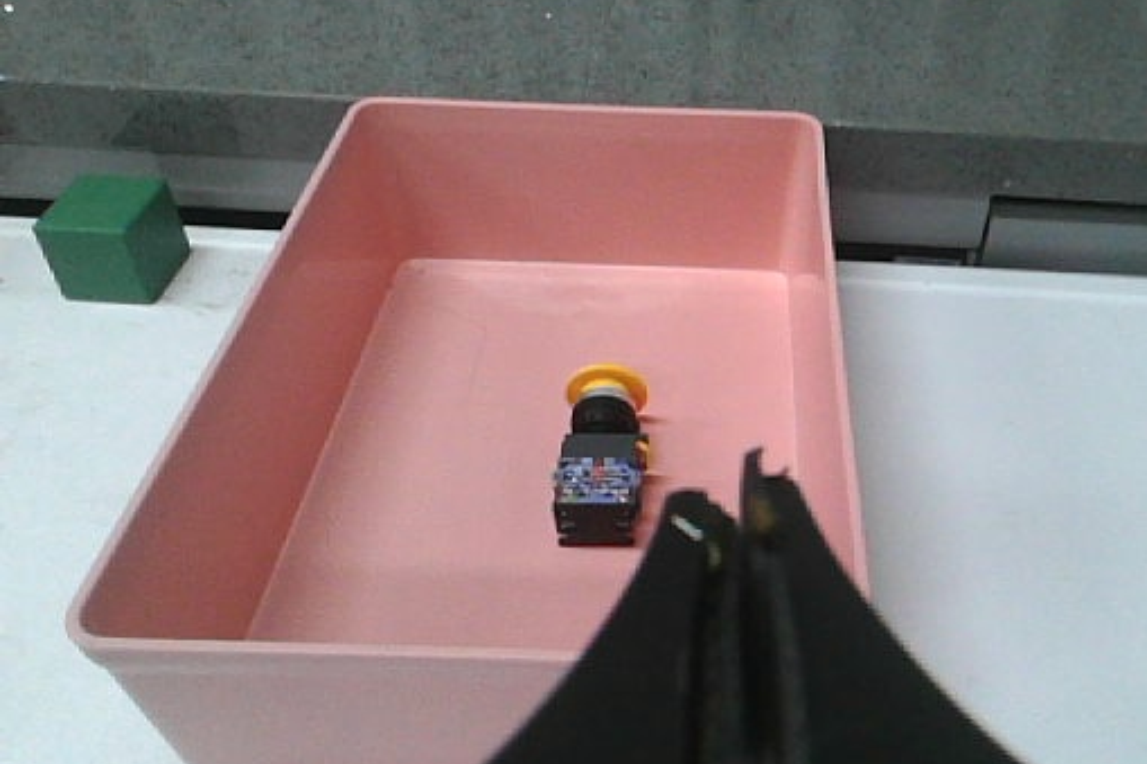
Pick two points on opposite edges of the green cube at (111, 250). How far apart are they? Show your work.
Real size: about 6.5 cm
Opposite edges: (111, 176), (111, 300)
Size in pixels = 300 - 176 = 124 px
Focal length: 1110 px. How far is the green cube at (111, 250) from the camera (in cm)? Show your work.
Distance = focal length * real size / size in pixels = 1110 * 6.5 / 124 = 58.2 cm
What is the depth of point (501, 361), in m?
0.560
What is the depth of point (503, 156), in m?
0.577
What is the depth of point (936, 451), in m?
0.526
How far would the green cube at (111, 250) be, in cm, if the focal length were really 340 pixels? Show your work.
Distance = focal length * real size / size in pixels = 340 * 6.5 / 124 = 17.8 cm
